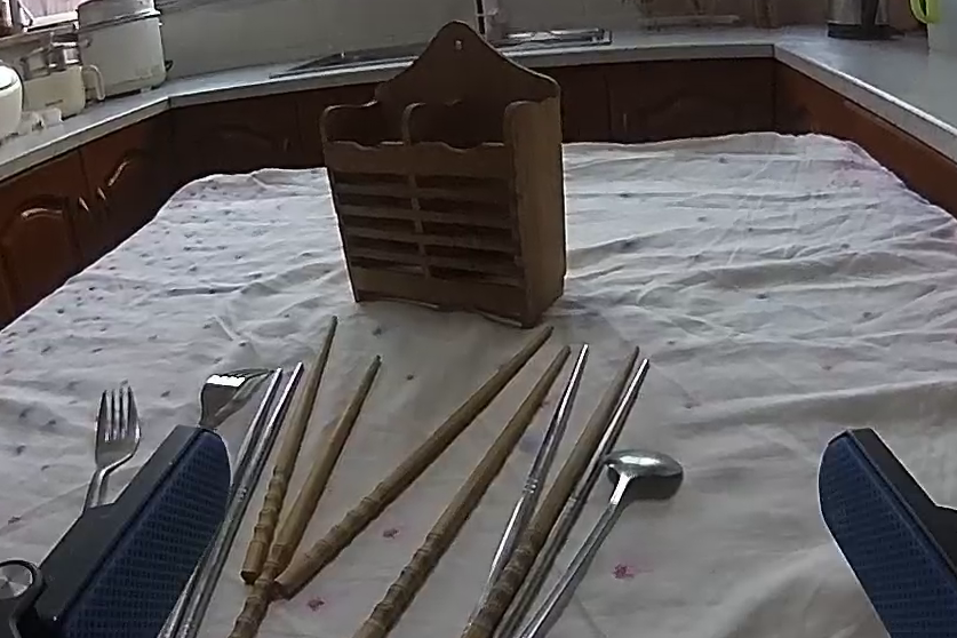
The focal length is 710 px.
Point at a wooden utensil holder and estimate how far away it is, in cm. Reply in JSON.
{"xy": [448, 197], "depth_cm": 43.8}
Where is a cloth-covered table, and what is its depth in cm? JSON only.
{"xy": [795, 265], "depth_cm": 47.4}
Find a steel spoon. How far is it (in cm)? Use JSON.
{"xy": [560, 597], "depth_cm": 23.4}
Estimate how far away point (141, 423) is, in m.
0.36
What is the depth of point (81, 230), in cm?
127.4
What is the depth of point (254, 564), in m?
0.25
